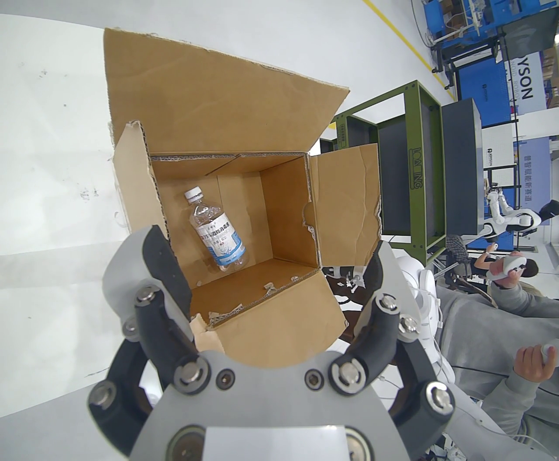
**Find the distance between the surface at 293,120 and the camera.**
about 29.9 cm

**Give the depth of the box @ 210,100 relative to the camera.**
about 21.0 cm

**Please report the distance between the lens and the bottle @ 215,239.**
about 34.0 cm

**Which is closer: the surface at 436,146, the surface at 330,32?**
the surface at 436,146

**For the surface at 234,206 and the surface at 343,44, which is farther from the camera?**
the surface at 343,44

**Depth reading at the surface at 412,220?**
about 84.5 cm

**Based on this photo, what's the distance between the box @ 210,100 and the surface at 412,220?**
about 90.4 cm

